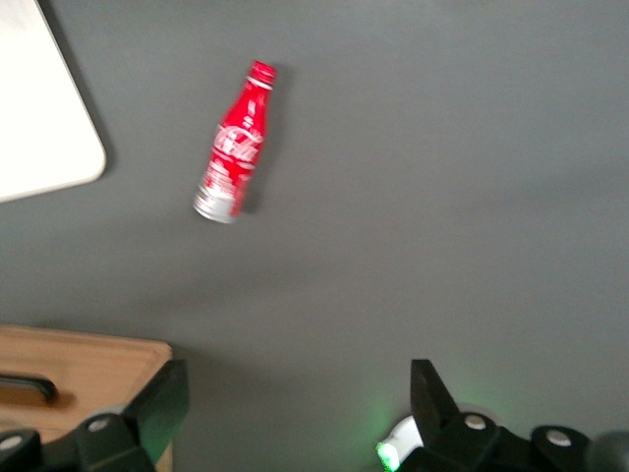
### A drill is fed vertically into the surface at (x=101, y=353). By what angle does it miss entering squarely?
87°

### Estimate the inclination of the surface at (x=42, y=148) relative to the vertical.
87°

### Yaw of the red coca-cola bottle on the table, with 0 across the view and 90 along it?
67°

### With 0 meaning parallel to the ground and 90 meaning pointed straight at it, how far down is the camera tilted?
67°

